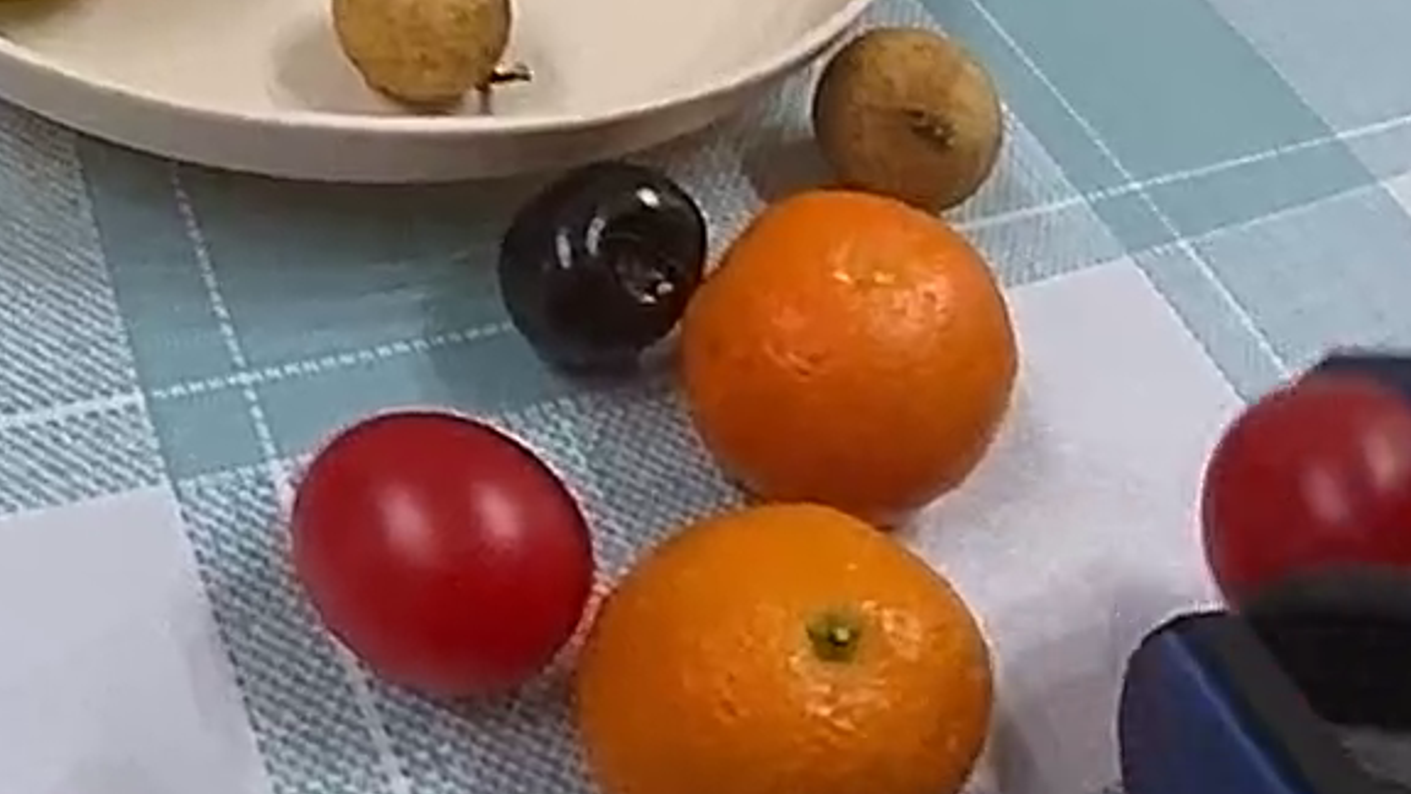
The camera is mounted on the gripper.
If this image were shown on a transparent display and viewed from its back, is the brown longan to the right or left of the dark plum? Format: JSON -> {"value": "left"}
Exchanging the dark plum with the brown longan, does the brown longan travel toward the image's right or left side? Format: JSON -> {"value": "left"}
